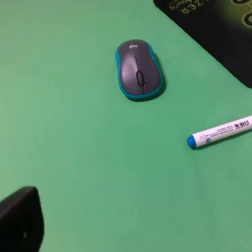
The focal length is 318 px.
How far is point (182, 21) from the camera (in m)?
0.519
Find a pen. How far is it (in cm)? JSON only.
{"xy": [242, 124], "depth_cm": 39.6}
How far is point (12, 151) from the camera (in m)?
0.408
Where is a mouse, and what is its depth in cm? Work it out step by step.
Position in the image: (140, 69)
Opposite edges: (118, 72), (159, 66)
Size in the image = sqrt((159 - 118)^2 + (72 - 66)^2) = 41 px
Physical size ≈ 5.8 cm
Distance from the camera = focal length * physical size / size in the image = 318 * 5.8 / 41 = 45.0 cm
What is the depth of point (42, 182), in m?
0.384
